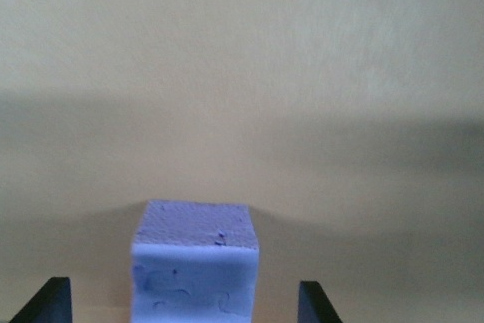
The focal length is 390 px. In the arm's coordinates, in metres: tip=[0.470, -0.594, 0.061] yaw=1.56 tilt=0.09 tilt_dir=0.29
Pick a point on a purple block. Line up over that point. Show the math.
Purple block: pixel (193, 282)
Spot straight below the gripper: (186, 294)
Offset right in the image ~ 0.004 m
Offset up in the image ~ 0.006 m
Image right, in the arm's axes = (cos(yaw), sin(yaw)) = (cos(1.56), sin(1.56)) = (0.011, 1.000)
Image up, in the arm's axes = (-sin(yaw), cos(yaw)) = (-1.000, 0.011)
Move = offset right * image right + offset up * image up = 0.004 * (0.011, 1.000) + 0.006 * (-1.000, 0.011) = (-0.006, 0.004) m
New position = tip + move = (0.470, -0.594) + (-0.006, 0.004) = (0.464, -0.590) m
Distance to move = sqrt((-0.006)**2 + 0.004**2) = 0.007 m
Already lined up (within 0.02 m)? 0.007 < 0.02, so yes
